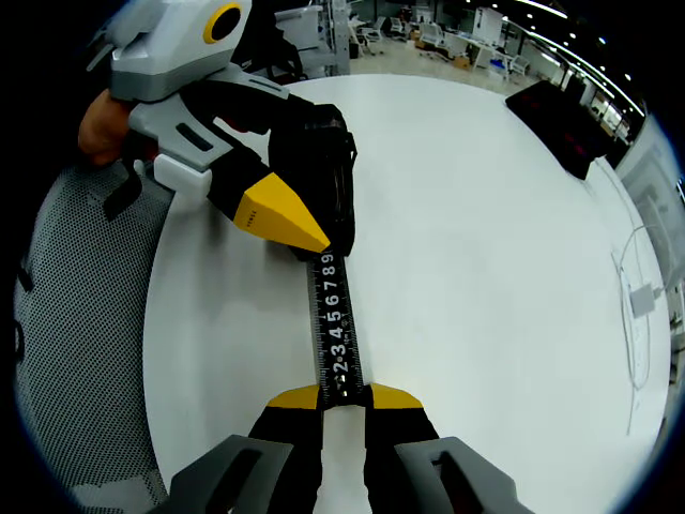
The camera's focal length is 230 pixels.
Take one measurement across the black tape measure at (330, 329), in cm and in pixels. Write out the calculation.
Real size ~ 2.2 cm
Opposite edges: (313, 331), (353, 327)
Apparent size = sqrt((353 - 313)**2 + (331 - 327)**2) = 40 px
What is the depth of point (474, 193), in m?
0.180
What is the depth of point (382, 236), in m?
0.166
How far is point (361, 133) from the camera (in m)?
0.217
